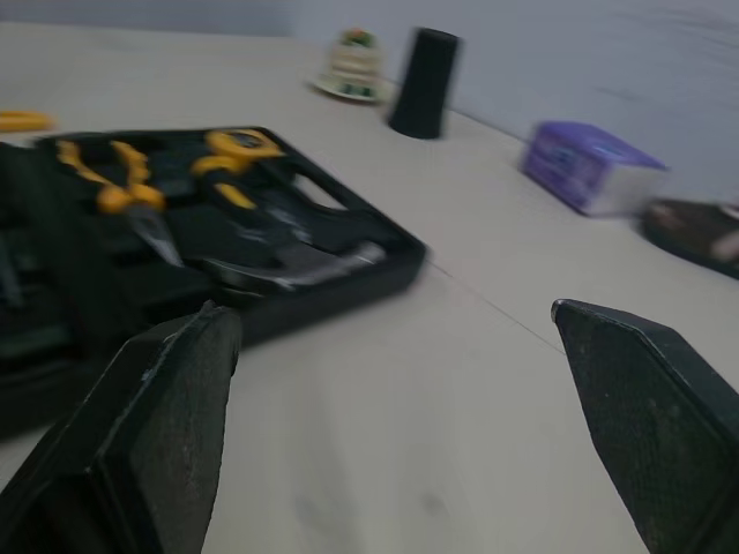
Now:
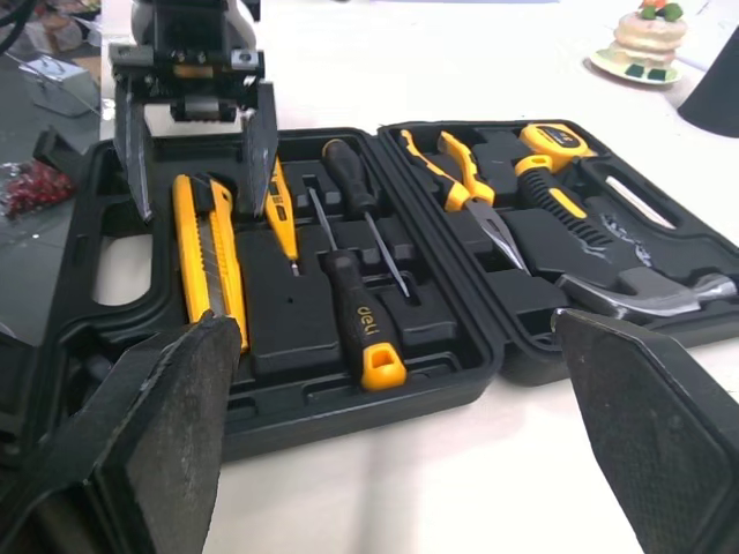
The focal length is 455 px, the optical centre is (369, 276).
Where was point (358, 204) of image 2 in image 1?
out of view
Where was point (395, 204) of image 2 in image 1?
[32, 215]
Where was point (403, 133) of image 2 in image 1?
[58, 143]
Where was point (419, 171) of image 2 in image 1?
[68, 179]
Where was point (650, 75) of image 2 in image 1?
[363, 93]
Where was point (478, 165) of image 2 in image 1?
[153, 171]
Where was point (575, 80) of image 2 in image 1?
[294, 98]
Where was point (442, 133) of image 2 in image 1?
[111, 142]
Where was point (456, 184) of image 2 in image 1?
[114, 188]
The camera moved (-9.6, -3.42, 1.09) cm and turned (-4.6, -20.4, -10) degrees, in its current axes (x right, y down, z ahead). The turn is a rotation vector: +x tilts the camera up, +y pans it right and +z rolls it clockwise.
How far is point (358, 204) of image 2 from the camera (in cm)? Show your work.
Same point in image 1: out of view, so can't triangulate
Estimated depth ≈ 27.6 cm
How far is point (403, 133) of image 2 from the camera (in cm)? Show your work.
Same point in image 1: (58, 143)
Lens distortion: small
Corrected for the turn = (58, 143) rotated by (4.6, 20.4, 10) degrees = (276, 91)
Disparity in x = 276 - 403 = -127 px
Pixels from centre = 276 - 369 = -93 px
Depth = (focal length × move right - pixels from centre × move ahead) / disparity = (455 × (-9.6) - (-93) × 1.09) / (-127) = (-4368 - (-101.37)) / (-127) = -4266.63 / (-127) = 33.6 cm
